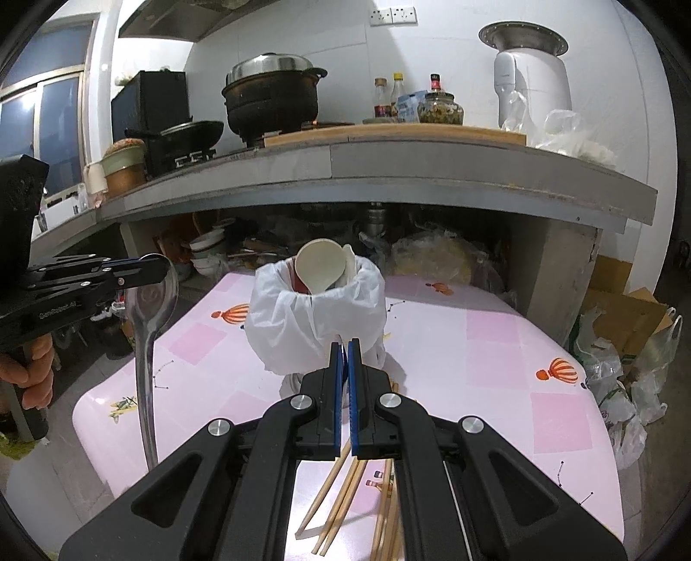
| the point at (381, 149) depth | 0.361 meters. |
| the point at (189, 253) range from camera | 1.020 meters. |
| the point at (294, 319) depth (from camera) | 0.234 meters. |
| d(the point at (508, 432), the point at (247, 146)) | 0.859 meters. |
